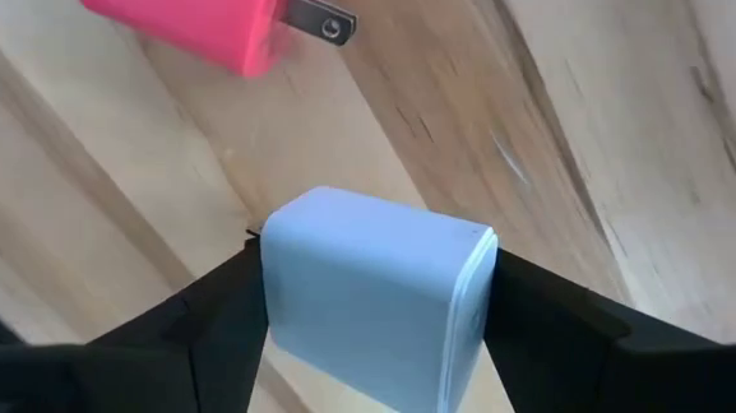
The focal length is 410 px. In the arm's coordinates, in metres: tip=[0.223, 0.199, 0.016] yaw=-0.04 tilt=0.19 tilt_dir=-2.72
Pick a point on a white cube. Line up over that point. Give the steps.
White cube: at (368, 291)
Where the gripper would land: (376, 255)
Offset right in the picture ≈ 0.001 m
Offset up in the picture ≈ 0.009 m, after correcting for the viewing angle (in raw pixels, the point is below the landing spot)
Picture right, in the arm's axes = (cos(yaw), sin(yaw)) = (cos(-0.04), sin(-0.04)) = (0.999, -0.040)
Picture up, in the arm's axes = (-sin(yaw), cos(yaw)) = (0.040, 0.999)
Move = offset right × picture right + offset up × picture up = 0.001 × (0.999, -0.040) + 0.009 × (0.040, 0.999) = (0.001, 0.009) m
Target = tip + move = (0.223, 0.199) + (0.001, 0.009) = (0.224, 0.208) m
Distance to move = √(0.001² + 0.009²) = 0.009 m
Lined up already (within 0.02 m)? 0.009 < 0.02, so yes
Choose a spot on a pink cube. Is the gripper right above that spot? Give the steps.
Pink cube: at (190, 7)
Where the gripper would land: (376, 255)
Offset right in the picture ≈ -0.038 m
Offset up in the picture ≈ 0.061 m
Picture right, in the arm's axes = (cos(yaw), sin(yaw)) = (cos(-0.04), sin(-0.04)) = (0.999, -0.040)
Picture up, in the arm's axes = (-sin(yaw), cos(yaw)) = (0.040, 0.999)
Move = offset right × picture right + offset up × picture up = -0.038 × (0.999, -0.040) + 0.061 × (0.040, 0.999) = (-0.036, 0.062) m
Target = tip + move = (0.223, 0.199) + (-0.036, 0.062) = (0.187, 0.261) m
Distance to move = √((-0.036)² + 0.062²) = 0.072 m
Lined up (within 0.02 m)? 0.072 ≥ 0.02, so no
